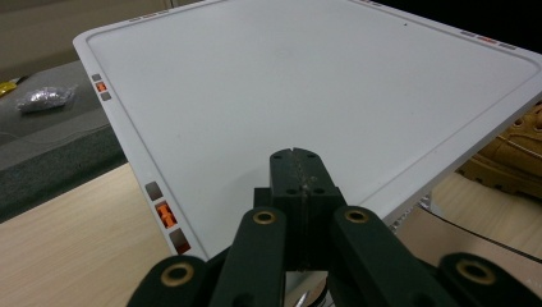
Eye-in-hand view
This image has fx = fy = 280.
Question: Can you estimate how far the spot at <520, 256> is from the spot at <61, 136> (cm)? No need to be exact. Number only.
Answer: 170

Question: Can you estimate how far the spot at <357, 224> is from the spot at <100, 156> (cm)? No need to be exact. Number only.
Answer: 144

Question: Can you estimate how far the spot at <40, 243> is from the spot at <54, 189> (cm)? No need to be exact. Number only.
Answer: 108

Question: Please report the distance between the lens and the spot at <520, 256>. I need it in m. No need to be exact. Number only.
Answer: 0.26

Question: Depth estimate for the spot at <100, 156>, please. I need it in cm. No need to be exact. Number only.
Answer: 126

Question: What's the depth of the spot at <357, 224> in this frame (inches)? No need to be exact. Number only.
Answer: 3

